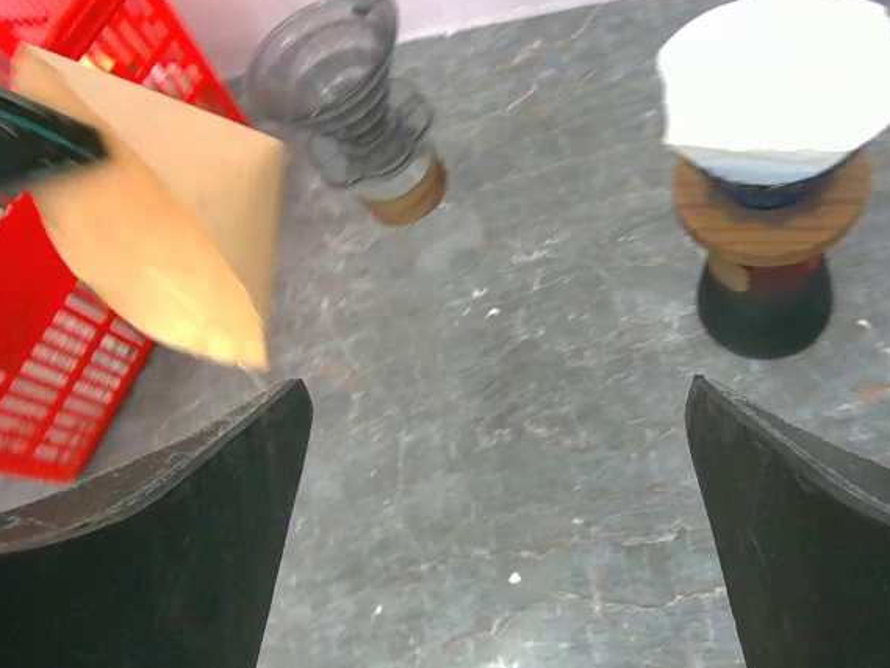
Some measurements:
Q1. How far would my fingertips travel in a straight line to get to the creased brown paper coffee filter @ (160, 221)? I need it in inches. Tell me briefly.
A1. roughly 6.9 in

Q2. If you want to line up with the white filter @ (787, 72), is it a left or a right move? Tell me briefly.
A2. From what I can see, right.

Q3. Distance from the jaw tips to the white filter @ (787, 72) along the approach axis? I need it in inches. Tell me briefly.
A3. Looks like 7.2 in.

